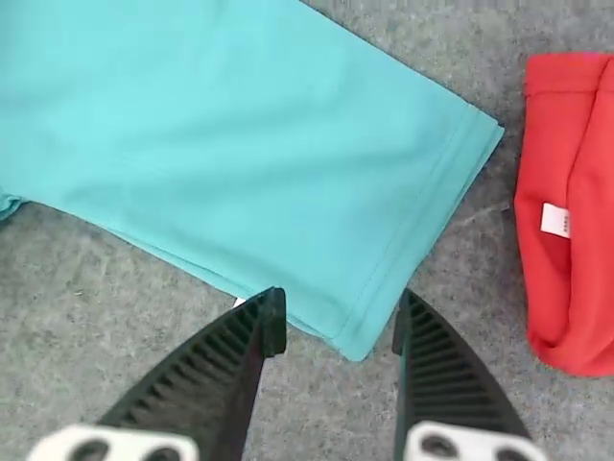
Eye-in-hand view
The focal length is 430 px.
Input: Find the depth of the surface at (495, 223). In millimetres, please. Roughly is fine.
Output: 236 millimetres
Input: What's the range from the camera to the folded red shirt @ (565, 279) in millimetres? Roughly is fine.
Output: 212 millimetres
Input: How far is the surface at (133, 133) from me, looking through this camera in millimetres? Roughly is fine.
Output: 209 millimetres
Input: Quick one: depth of the surface at (102, 178) in millimetres? Roughly is fine.
Output: 205 millimetres
Input: The surface at (495, 223) from the folded red shirt @ (565, 279), distance in millimetres? Roughly is fine.
Output: 44 millimetres
Input: what is distance between the surface at (433, 131) and the surface at (16, 156)
In millimetres, please. Roughly is fine.
Output: 203 millimetres
